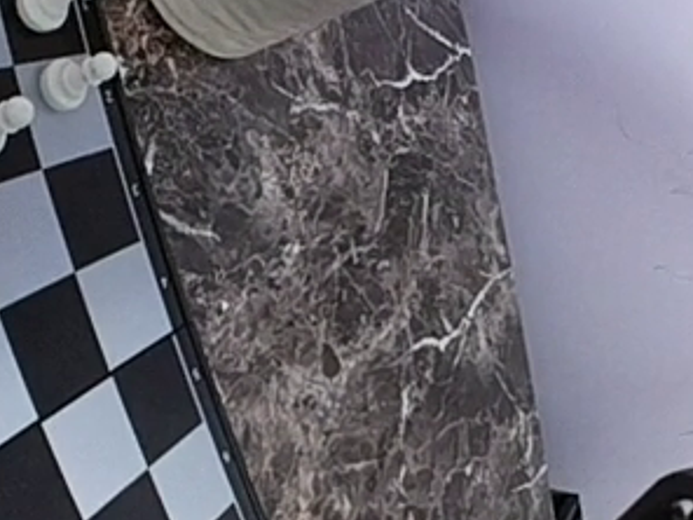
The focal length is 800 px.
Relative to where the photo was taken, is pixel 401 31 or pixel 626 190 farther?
pixel 626 190

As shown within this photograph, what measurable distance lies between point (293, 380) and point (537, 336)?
403 mm

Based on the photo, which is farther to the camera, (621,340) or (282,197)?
(621,340)

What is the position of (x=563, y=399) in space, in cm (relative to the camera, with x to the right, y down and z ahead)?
(19.6, 12.5, 70.2)

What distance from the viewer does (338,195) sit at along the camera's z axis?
404 millimetres

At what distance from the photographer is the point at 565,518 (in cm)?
67.6

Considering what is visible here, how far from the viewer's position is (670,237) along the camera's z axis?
0.630 metres

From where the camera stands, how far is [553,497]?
70.6 cm

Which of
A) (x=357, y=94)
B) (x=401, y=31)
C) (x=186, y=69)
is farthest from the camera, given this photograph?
(x=401, y=31)

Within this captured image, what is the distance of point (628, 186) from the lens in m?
0.640

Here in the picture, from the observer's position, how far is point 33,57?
0.224 meters

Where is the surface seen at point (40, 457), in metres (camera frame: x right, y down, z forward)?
(-0.085, 0.052, 0.206)

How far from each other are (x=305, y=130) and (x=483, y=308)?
0.229 m

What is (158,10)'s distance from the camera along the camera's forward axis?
30.1cm

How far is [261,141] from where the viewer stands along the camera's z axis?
0.352m

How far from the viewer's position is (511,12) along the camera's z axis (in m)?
0.661

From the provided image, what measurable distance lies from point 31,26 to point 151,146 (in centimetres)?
7.6

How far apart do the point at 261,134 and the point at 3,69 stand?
0.152m

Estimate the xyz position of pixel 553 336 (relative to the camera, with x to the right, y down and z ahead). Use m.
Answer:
(0.184, 0.066, 0.695)

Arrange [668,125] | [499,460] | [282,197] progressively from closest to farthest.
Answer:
[282,197]
[499,460]
[668,125]

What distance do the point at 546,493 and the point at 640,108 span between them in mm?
329

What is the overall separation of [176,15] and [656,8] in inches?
17.99

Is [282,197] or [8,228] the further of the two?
[282,197]
